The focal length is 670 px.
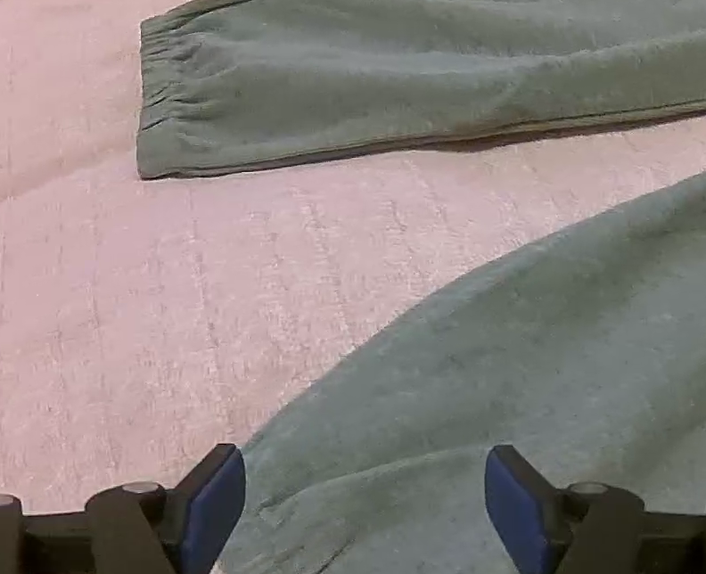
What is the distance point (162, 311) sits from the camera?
1.191ft

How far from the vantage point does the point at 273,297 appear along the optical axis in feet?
1.173

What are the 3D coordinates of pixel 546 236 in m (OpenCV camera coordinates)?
(0.102, -0.027, 0.341)

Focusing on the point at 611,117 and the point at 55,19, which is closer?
the point at 611,117

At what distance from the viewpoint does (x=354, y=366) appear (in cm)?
31.8

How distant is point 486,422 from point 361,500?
70 mm

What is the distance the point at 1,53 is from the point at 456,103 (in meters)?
0.415

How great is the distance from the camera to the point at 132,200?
41.4cm

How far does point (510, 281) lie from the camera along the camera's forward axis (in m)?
0.328

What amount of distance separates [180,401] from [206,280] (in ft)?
0.241

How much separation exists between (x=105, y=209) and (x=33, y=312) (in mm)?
83

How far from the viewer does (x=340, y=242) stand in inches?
14.60

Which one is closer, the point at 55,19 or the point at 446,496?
the point at 446,496

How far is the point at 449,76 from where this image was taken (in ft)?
1.338

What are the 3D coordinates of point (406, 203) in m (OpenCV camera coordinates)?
(0.031, -0.048, 0.382)

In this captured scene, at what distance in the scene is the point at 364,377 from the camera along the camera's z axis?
0.314m

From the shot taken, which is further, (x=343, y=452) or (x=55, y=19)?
(x=55, y=19)
